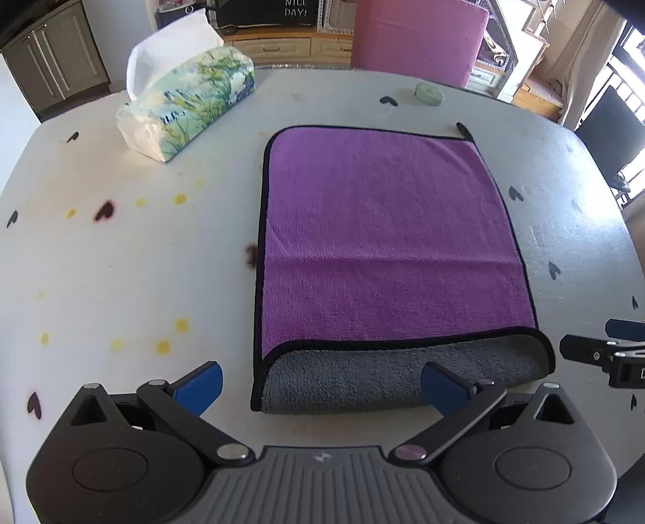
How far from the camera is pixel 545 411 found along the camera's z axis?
2.91 inches

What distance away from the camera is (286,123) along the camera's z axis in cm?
32.8

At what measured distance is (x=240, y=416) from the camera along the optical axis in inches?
8.71

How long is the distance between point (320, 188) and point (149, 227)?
0.593 ft

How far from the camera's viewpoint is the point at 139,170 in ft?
0.953

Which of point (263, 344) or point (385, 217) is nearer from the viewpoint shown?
point (263, 344)

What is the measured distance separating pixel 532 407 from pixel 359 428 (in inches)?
6.96

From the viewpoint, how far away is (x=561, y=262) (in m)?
0.304

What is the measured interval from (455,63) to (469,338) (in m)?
1.851

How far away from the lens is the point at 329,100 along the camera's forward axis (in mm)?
352

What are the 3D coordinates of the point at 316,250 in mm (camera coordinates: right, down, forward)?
(-5, -39, 270)

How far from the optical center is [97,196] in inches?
10.84

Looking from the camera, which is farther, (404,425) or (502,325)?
(502,325)

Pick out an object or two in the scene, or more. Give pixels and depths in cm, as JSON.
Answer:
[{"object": "towel", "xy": [383, 242], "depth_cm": 27.9}]

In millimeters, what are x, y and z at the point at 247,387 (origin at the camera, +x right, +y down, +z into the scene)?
(-60, 75, 230)

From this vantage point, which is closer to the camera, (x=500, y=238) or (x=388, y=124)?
(x=500, y=238)

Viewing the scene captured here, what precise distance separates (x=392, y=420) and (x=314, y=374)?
79 millimetres

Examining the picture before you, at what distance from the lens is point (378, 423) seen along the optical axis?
9.01 inches
